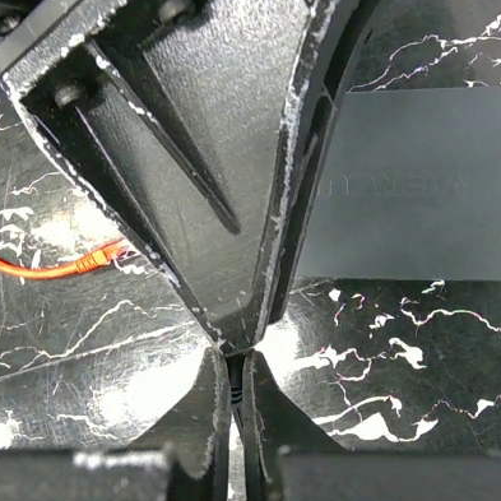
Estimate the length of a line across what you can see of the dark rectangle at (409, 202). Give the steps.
Actual span ~ 10.1 cm
Edges: (409, 91), (409, 279)
Span in the image = 279 - 91 = 188 px
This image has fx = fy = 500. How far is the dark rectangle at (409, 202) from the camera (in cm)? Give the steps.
Depth = focal length * actual span / span in the image = 500 * 10.1 / 188 = 26.9 cm
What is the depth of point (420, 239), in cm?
26.2
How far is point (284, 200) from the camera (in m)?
0.107
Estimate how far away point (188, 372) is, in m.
0.310
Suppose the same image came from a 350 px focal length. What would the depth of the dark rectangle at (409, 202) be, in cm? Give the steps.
Depth = focal length * actual span / span in the image = 350 * 10.1 / 188 = 18.8 cm
